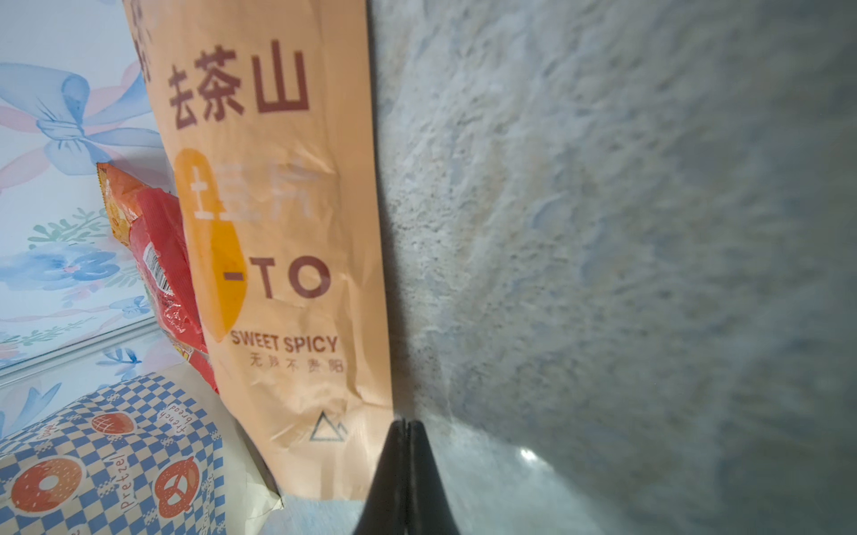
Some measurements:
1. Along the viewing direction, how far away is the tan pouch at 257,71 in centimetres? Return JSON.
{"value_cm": 7.2}
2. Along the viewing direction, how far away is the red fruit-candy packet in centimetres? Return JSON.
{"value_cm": 24.0}
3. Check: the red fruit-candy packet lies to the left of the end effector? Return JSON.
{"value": true}
